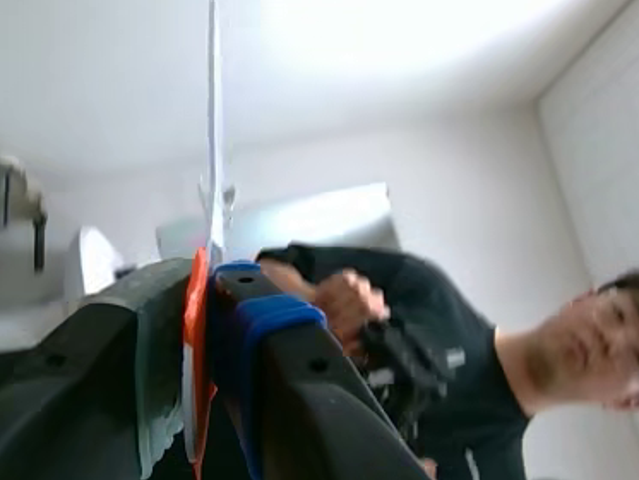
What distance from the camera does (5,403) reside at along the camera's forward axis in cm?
7.4

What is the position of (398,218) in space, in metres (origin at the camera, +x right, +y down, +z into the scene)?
(0.266, -0.072, 2.328)

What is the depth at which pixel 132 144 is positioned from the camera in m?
2.044

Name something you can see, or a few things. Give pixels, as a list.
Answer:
- thin flat strip [211,155]

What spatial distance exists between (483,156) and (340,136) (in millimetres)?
503

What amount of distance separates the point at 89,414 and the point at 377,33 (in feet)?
5.817

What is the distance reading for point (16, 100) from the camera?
1677 millimetres

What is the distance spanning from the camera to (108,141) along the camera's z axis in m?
1.999

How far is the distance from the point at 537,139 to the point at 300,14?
1.126 meters

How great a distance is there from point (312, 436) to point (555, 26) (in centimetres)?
204.3

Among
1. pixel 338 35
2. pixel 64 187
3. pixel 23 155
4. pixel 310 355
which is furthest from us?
pixel 64 187

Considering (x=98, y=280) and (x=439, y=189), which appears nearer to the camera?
(x=98, y=280)

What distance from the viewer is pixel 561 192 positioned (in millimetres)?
2358

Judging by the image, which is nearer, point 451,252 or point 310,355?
point 310,355

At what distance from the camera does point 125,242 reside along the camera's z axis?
228.2cm

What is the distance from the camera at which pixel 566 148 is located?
7.487ft

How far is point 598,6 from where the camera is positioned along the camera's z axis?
185.2 centimetres

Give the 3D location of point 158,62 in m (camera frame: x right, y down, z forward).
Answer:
(-0.405, -0.444, 1.673)
